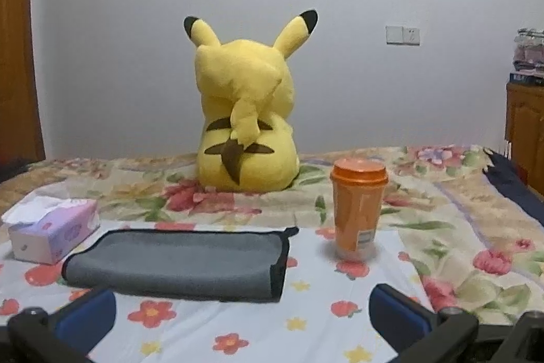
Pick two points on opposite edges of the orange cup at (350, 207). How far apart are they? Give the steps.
Physical size ≈ 6.4 cm
Edges: (334, 205), (379, 213)
Size in pixels = √((379 − 334)² + (213 − 205)²) = 46 px
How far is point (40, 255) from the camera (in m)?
0.538
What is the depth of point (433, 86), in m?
1.671
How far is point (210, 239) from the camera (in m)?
0.599
